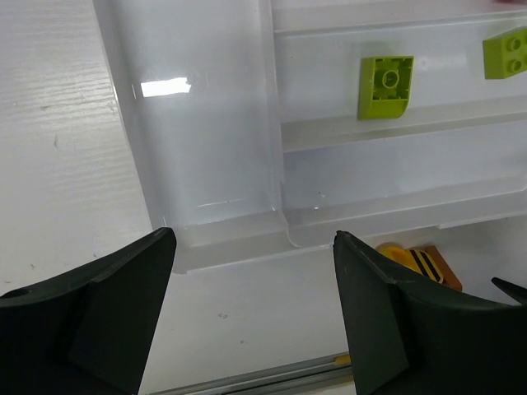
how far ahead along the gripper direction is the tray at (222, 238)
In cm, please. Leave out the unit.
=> 7.4
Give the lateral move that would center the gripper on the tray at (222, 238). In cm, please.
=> 3.1 left
